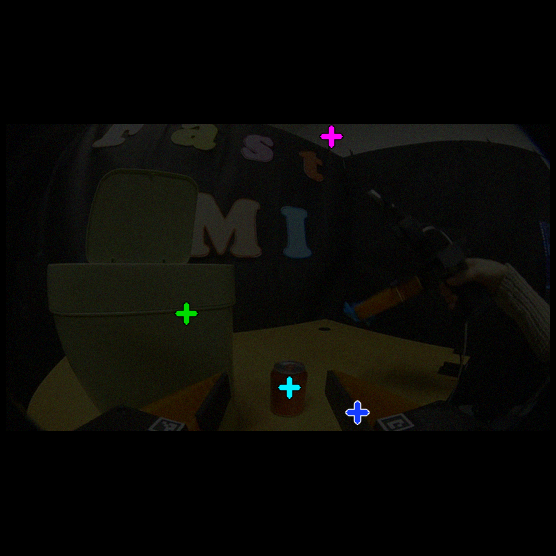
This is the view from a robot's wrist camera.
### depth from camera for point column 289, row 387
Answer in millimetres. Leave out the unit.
254

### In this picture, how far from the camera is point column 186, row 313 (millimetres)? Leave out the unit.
151

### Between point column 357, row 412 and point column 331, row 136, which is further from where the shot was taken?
point column 331, row 136

